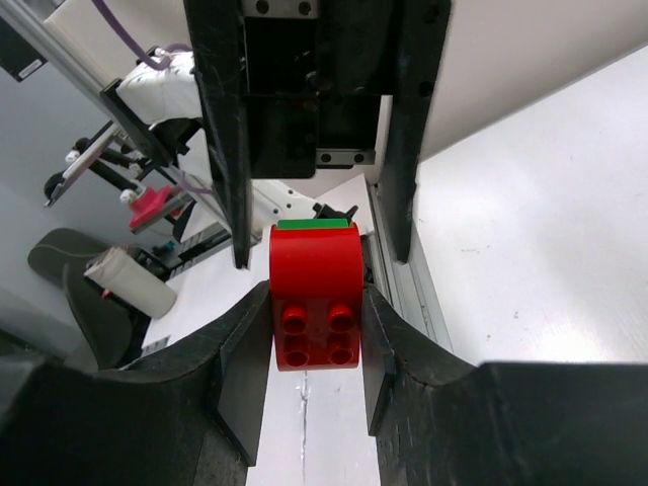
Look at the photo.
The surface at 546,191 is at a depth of 56 centimeters.
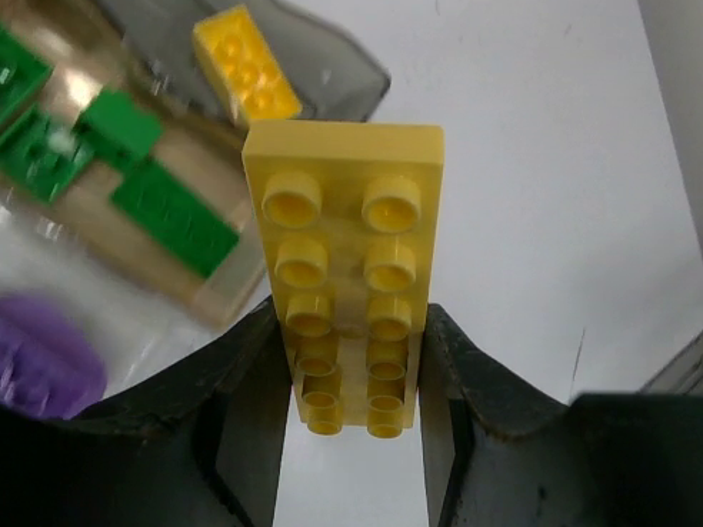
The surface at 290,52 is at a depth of 31 centimeters.
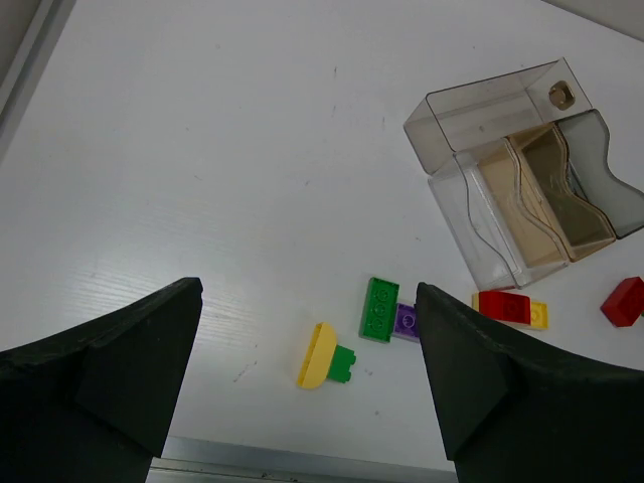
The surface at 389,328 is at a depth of 41 centimeters.
